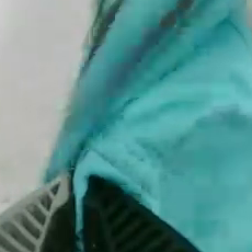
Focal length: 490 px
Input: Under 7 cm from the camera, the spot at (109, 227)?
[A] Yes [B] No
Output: [B] No
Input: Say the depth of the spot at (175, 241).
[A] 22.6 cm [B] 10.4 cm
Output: [B] 10.4 cm
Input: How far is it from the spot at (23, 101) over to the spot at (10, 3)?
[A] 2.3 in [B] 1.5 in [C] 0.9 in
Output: [A] 2.3 in
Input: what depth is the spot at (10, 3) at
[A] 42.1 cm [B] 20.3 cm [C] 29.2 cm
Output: [C] 29.2 cm
